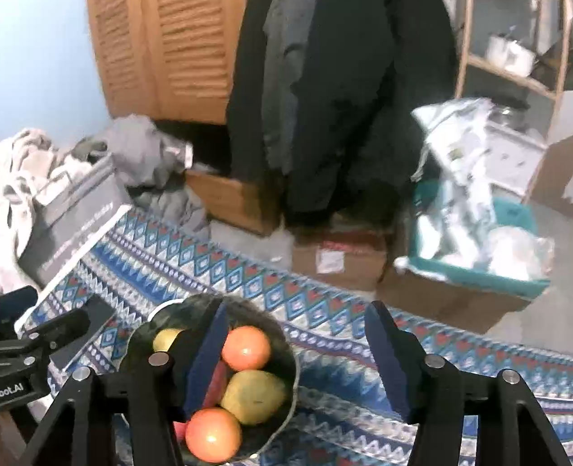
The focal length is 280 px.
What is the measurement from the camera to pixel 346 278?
0.78m

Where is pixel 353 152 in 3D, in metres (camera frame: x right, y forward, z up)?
(0.154, 0.611, 0.187)

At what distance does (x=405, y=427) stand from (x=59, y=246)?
2.323ft

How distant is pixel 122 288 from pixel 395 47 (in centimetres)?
68.5

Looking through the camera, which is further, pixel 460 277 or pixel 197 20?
pixel 197 20

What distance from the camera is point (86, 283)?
438 mm

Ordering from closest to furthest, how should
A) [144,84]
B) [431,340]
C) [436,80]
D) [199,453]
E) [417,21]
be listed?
1. [199,453]
2. [431,340]
3. [417,21]
4. [436,80]
5. [144,84]

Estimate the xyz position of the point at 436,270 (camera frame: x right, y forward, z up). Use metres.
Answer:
(0.290, 0.481, -0.073)

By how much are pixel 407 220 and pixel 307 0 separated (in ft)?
1.69

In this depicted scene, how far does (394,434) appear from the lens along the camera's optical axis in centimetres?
25.9

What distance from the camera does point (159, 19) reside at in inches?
22.50

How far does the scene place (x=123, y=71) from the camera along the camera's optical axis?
0.76 m

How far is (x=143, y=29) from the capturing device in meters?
0.61

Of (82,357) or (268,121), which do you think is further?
(268,121)

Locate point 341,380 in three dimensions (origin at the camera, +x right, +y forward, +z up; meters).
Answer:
(0.066, 0.300, -0.180)

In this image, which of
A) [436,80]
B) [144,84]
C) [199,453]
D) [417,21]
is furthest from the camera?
[144,84]

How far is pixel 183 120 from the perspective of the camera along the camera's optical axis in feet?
2.63

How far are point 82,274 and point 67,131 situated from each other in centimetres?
78.6

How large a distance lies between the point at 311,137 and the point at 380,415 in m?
0.48

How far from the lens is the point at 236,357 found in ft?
1.02

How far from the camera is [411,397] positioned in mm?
61

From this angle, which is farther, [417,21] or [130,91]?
[130,91]

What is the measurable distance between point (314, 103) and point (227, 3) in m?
0.37
